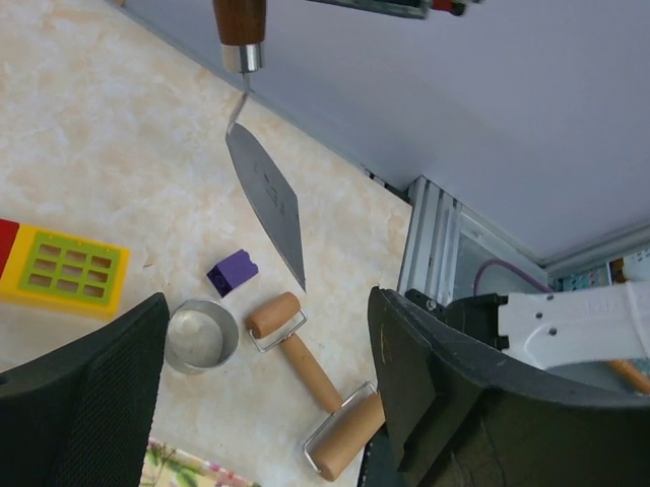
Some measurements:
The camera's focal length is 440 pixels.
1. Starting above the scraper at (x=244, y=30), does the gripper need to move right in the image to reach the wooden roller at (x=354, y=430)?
yes
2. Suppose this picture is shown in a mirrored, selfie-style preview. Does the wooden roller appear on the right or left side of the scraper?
left
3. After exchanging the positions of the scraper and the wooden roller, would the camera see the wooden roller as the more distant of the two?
no
